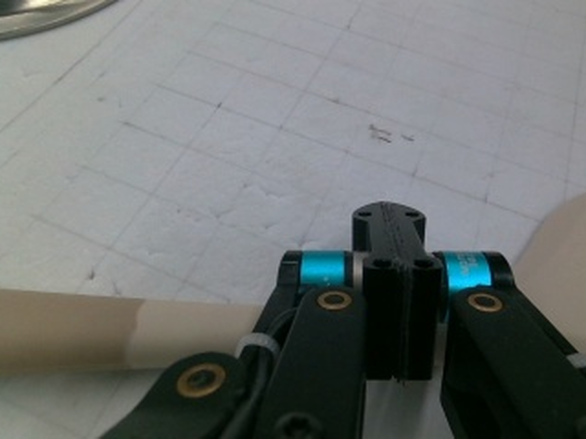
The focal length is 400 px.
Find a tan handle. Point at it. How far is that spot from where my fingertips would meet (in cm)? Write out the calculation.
Where the fingertips would meet: at (380, 245), depth ≈ 11.4 cm
Tan handle: at (26, 331), depth ≈ 8.7 cm
Ahead = object depth - fingertip depth = 8.7 - 11.4 = -2.7 cm
Right of the fingertips ≈ -8.0 cm
Down from the fingertips ≈ 1.8 cm
Total distance = sqrt(ahead^2 + right^2 + down^2) = sqrt((-2.7)^2 + (-8.0)^2 + 1.8^2) = 8.6 cm
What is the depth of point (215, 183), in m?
0.122
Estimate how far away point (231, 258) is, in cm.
11.1
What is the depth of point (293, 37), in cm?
15.8
